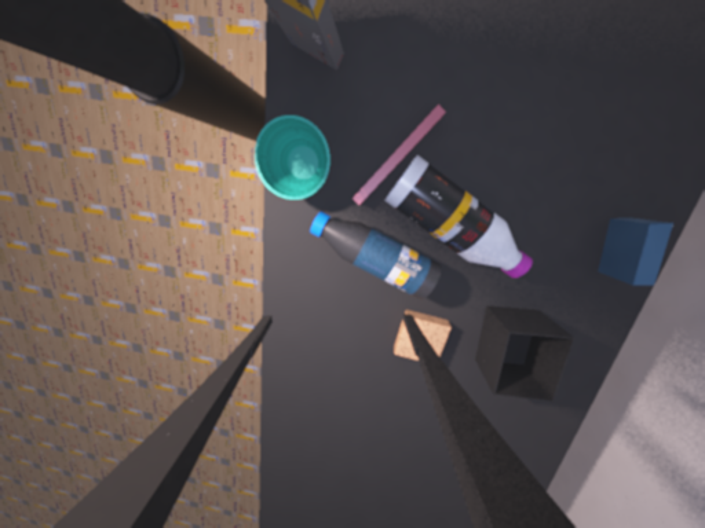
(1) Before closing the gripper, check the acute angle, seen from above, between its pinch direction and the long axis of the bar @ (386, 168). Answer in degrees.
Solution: 46
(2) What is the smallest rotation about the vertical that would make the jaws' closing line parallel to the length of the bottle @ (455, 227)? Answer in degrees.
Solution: 36
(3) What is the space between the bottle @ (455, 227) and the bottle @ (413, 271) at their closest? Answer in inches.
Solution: 0.9
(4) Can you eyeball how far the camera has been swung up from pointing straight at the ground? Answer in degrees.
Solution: 18
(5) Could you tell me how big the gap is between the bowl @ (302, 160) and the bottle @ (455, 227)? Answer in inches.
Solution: 2.8
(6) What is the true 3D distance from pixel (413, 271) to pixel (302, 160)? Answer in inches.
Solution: 7.8
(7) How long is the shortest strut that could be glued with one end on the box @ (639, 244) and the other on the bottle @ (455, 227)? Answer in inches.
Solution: 3.8
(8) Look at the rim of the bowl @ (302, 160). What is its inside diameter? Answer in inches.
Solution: 3.2
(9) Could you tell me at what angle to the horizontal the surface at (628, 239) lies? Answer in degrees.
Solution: 90
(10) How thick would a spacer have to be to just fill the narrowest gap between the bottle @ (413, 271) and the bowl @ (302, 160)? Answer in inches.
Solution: 1.0
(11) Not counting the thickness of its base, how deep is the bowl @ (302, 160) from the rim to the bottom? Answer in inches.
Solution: 1.6
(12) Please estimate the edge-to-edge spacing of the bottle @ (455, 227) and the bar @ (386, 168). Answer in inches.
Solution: 0.4
